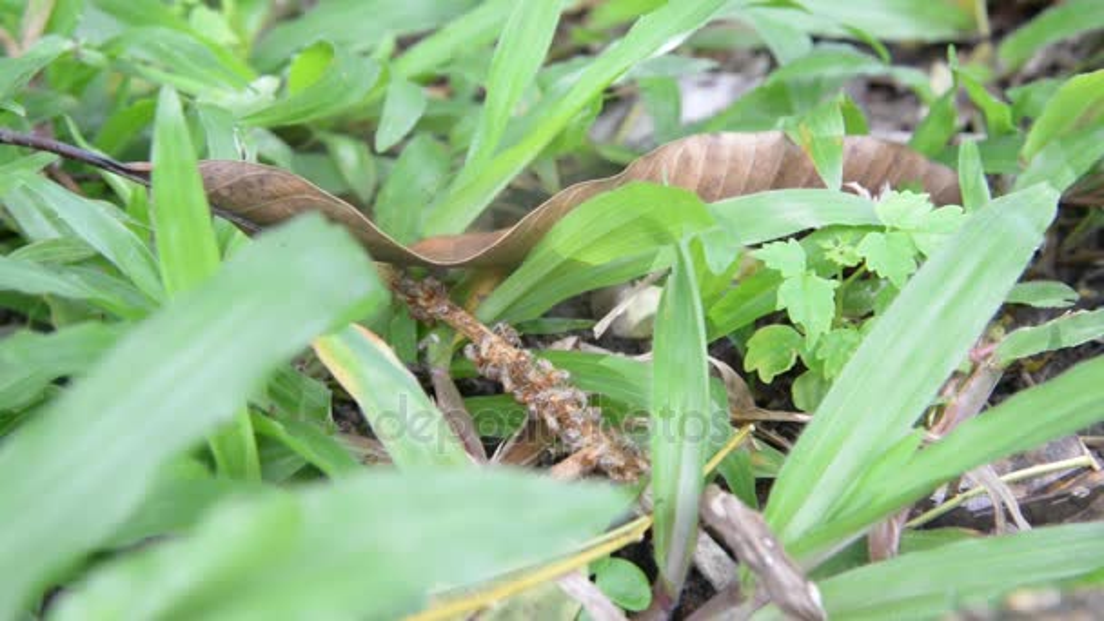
<question>Give me the range from the camera to the thin stick at (529, 382). Measure in centimetres. Answer in JSON.</question>
<answer>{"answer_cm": 29.5}</answer>
<question>Which is nearer to us in this shot, the curled dead leaf at (507, 247) or the green grass blade at (191, 251)? Answer in JSON.</question>
<answer>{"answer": "green grass blade"}</answer>
<question>So is pixel (885, 344) further from the camera than 10 cm, would you say? Answer in JSON.</question>
<answer>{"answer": true}</answer>
